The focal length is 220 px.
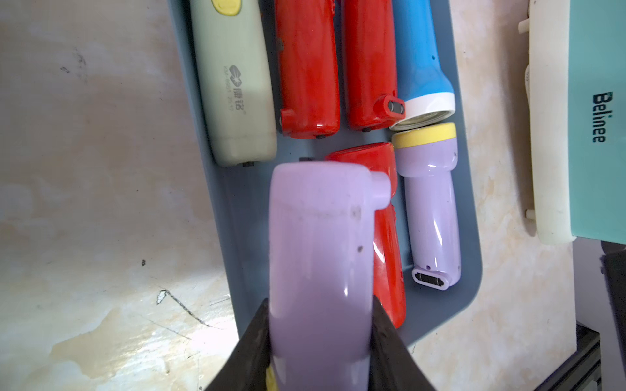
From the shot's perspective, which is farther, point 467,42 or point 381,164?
point 467,42

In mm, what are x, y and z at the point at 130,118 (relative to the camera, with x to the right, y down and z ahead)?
(-101, -36, 119)

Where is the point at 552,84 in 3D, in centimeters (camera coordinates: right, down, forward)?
(24.7, -10.1, 22.7)

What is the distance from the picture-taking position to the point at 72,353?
0.11 metres

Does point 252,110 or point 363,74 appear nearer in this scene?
point 252,110

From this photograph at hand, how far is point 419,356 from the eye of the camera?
209 millimetres

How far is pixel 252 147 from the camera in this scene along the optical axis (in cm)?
10.9

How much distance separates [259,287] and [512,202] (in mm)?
308

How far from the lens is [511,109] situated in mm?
266

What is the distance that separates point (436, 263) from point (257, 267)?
13.8cm

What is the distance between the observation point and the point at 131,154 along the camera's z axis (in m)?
0.12

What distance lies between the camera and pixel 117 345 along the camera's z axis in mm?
118

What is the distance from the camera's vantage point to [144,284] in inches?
4.82

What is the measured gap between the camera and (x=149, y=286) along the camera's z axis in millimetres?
123

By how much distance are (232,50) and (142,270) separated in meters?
0.12

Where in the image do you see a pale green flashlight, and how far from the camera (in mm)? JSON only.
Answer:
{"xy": [236, 84], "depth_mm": 104}

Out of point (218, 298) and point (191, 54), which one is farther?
point (218, 298)

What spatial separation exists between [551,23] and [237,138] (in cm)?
32.6
